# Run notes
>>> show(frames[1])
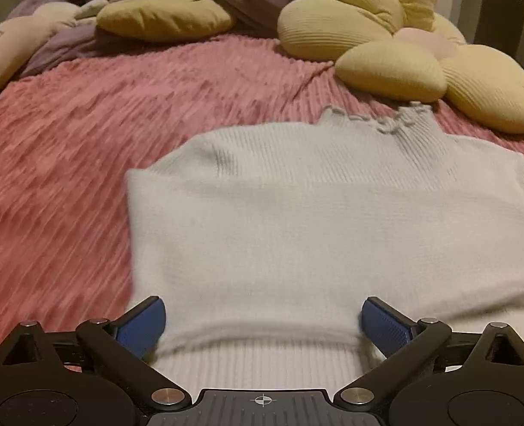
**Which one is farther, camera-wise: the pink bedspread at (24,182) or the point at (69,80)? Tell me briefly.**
The point at (69,80), I'd say.

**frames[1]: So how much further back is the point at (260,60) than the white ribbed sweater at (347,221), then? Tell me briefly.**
Just about 275 mm.

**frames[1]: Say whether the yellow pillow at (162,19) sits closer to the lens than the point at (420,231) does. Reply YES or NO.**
NO

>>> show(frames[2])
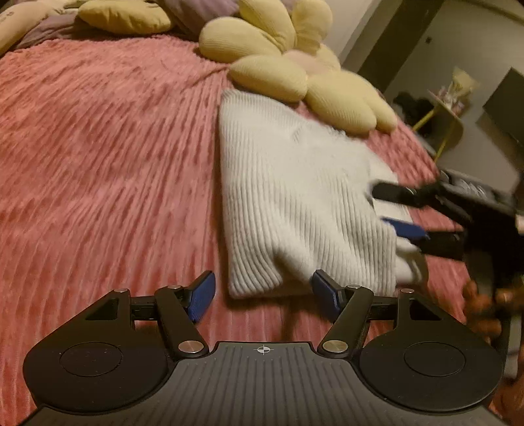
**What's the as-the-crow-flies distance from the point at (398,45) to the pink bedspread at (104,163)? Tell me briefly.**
Roughly 3799 mm in a straight line.

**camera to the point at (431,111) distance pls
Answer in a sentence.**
The depth is 1595 mm.

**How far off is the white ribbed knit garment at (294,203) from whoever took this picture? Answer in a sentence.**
Its depth is about 160 mm.

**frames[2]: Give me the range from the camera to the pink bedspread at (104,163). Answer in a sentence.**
The camera is 204 mm from the pink bedspread at (104,163).

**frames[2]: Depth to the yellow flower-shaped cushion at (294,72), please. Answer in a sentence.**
It's 411 mm away.

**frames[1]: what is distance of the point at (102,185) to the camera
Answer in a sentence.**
That's 243 mm.

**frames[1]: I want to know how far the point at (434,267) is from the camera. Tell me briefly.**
Roughly 170 mm from the viewpoint.

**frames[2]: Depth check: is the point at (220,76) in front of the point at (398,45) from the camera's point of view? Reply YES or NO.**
YES

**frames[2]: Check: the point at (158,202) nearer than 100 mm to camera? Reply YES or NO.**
NO

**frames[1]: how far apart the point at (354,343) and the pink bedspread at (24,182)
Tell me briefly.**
About 300 mm.

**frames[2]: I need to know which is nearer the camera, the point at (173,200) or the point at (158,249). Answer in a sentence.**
It's the point at (158,249).

